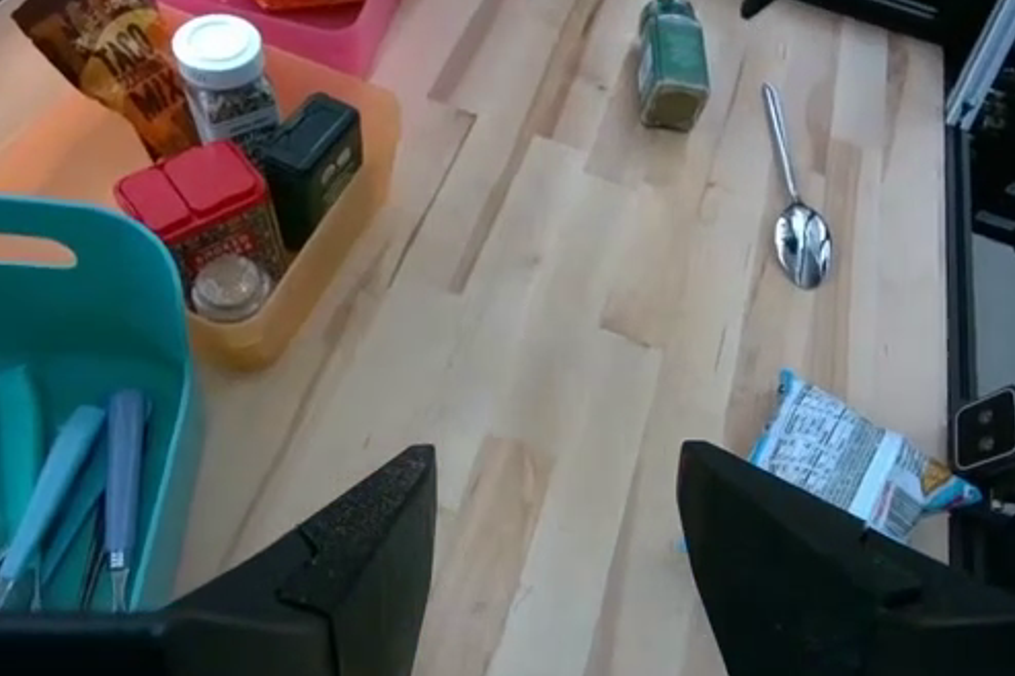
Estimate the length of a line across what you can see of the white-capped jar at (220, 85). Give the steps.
Physical span ≈ 4.2 cm
Edge pixels: (188, 94), (266, 74)
Apparent span = sqrt((266 - 188)^2 + (94 - 74)^2) = 81 px
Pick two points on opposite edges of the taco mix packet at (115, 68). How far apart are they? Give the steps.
Physical span ≈ 6.2 cm
Edge pixels: (87, 95), (163, 23)
Apparent span = sqrt((163 - 87)^2 + (95 - 23)^2) = 105 px
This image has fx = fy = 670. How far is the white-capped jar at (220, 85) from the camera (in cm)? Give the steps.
Depth = focal length * physical span / apparent span = 670 * 4.2 / 81 = 34.7 cm
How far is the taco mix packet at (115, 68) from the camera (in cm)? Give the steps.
Depth = focal length * physical span / apparent span = 670 * 6.2 / 105 = 39.6 cm
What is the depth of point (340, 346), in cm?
39.4
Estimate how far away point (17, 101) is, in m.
0.436
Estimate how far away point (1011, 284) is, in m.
1.621
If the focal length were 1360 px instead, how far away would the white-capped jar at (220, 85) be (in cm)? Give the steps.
Depth = focal length * physical span / apparent span = 1360 * 4.2 / 81 = 70.5 cm
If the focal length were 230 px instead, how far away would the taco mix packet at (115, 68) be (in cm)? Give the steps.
Depth = focal length * physical span / apparent span = 230 * 6.2 / 105 = 13.6 cm
